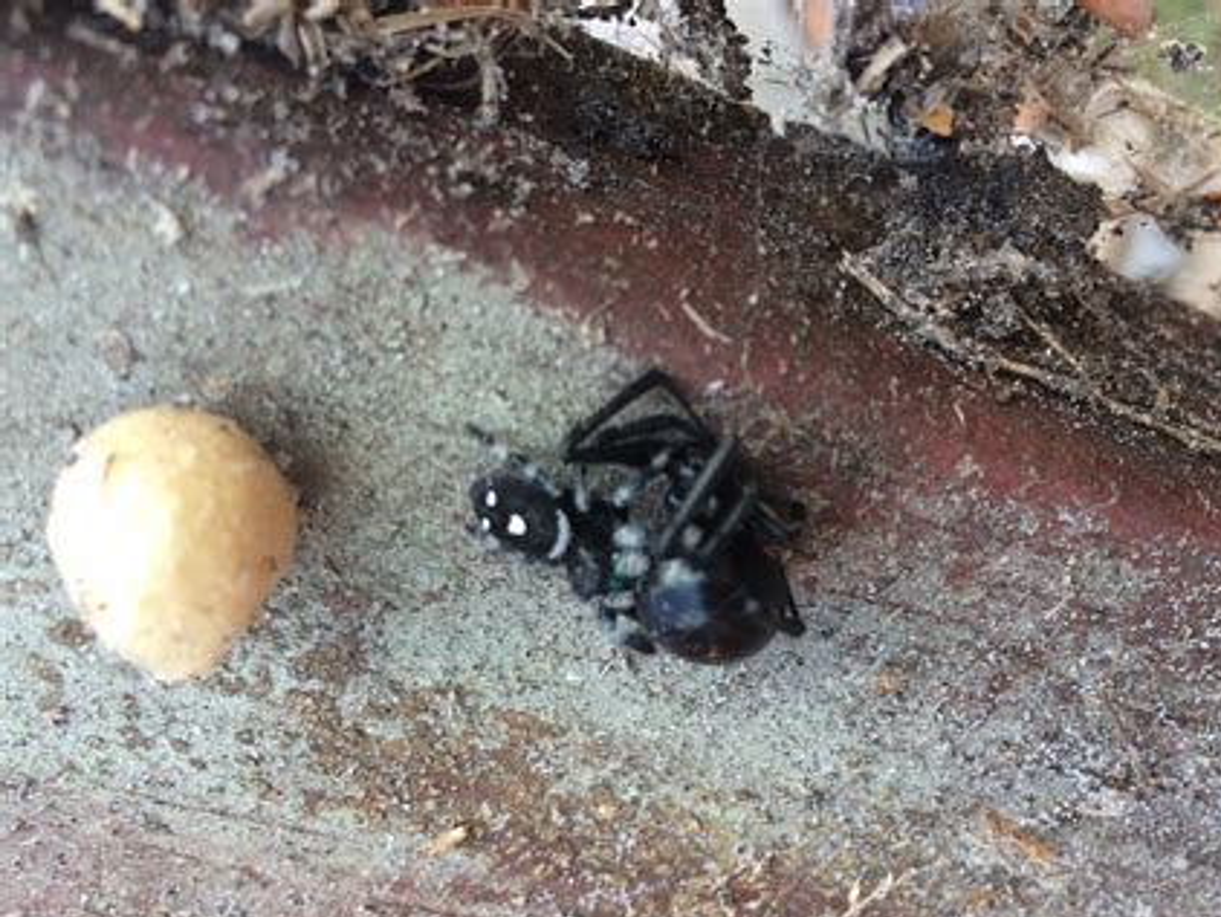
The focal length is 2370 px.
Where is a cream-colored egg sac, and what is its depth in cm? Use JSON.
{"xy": [172, 536], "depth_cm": 8.0}
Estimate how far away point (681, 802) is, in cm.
9.7
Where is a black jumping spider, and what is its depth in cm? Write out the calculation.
Pixel: (655, 530)
Endpoints: (473, 429), (802, 623)
Size in the image = √((802 − 473)² + (623 − 429)²) = 382 px
True size ≈ 1.4 cm
Depth = focal length × true size ÷ size in the image = 2370 × 1.4 ÷ 382 = 8.7 cm
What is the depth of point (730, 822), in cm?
9.7
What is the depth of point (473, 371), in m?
0.084
